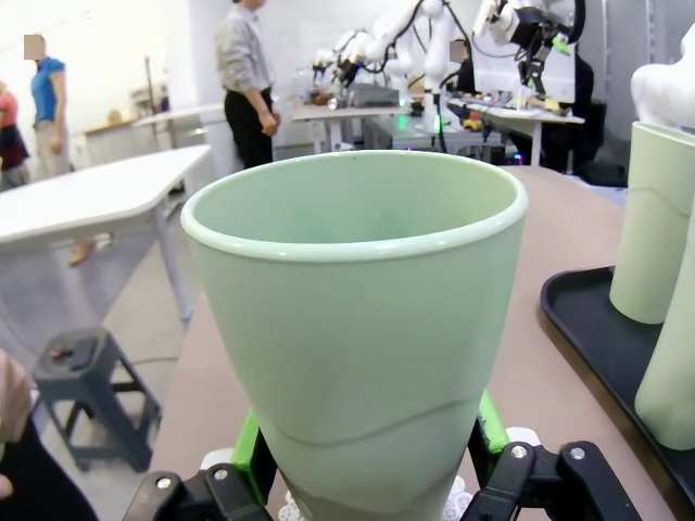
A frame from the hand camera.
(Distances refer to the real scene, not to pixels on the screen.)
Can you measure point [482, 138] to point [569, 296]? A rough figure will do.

That's roughly 71 in.

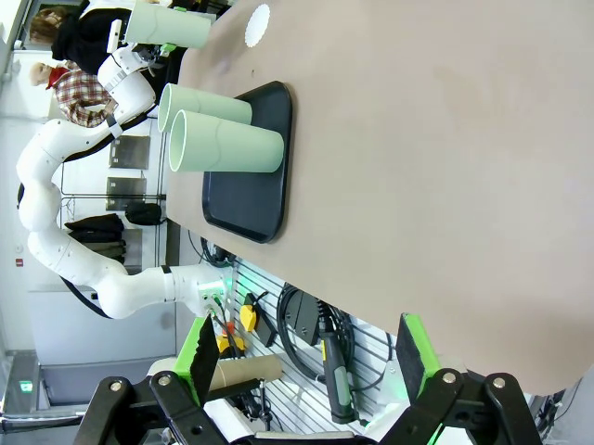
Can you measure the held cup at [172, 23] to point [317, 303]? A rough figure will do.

That's roughly 24 in.

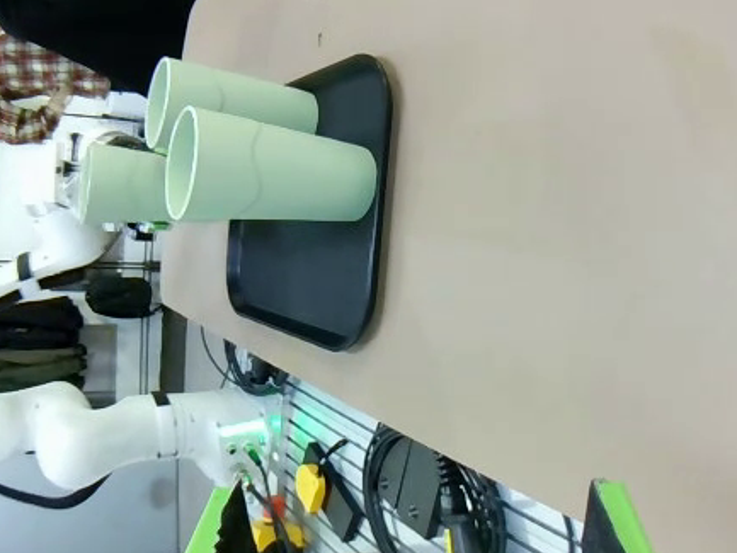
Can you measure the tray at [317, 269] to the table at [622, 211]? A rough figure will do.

That's roughly 13 in.

